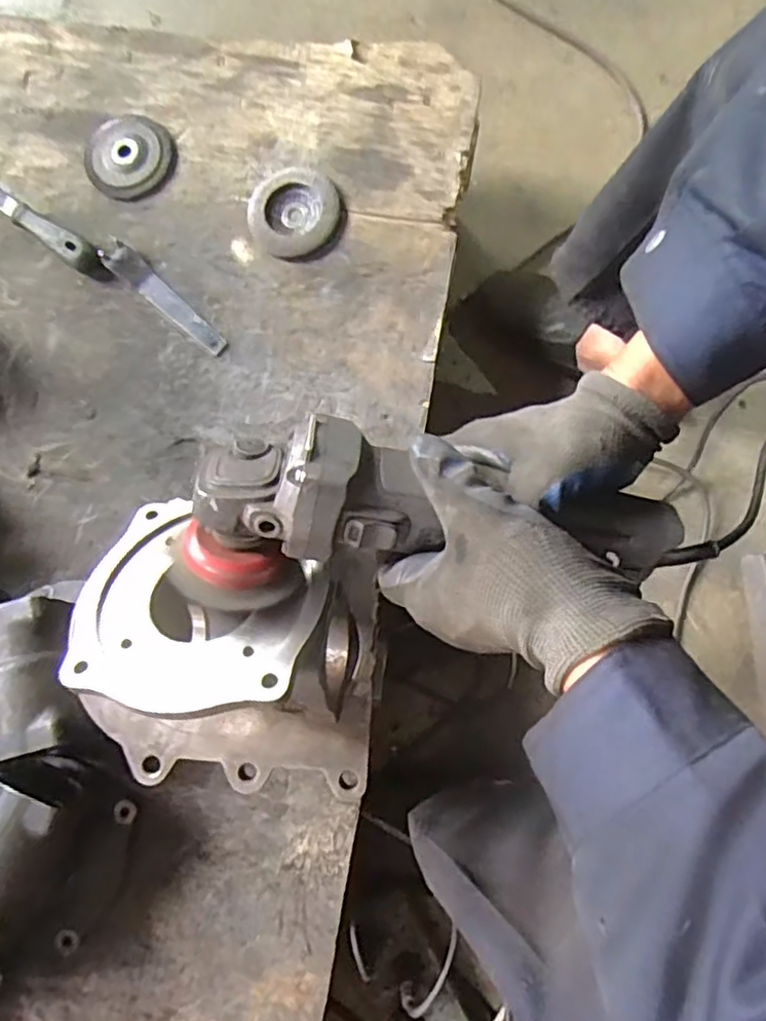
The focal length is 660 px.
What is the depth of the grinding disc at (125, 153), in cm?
71.6
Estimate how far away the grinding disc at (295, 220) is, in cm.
68.7
